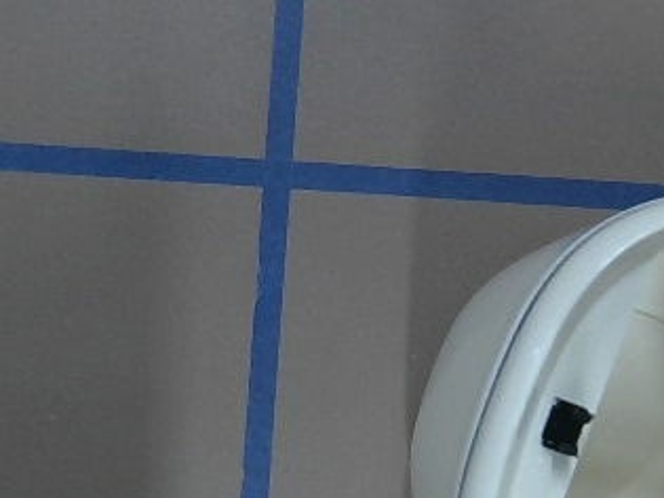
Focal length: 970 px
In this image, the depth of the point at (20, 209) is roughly 35 centimeters.
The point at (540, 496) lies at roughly 22 centimeters from the camera.
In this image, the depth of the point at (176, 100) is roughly 35 centimeters.
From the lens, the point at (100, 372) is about 35 centimeters away.
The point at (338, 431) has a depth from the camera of 35 centimeters.
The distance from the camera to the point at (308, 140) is 36 centimeters.
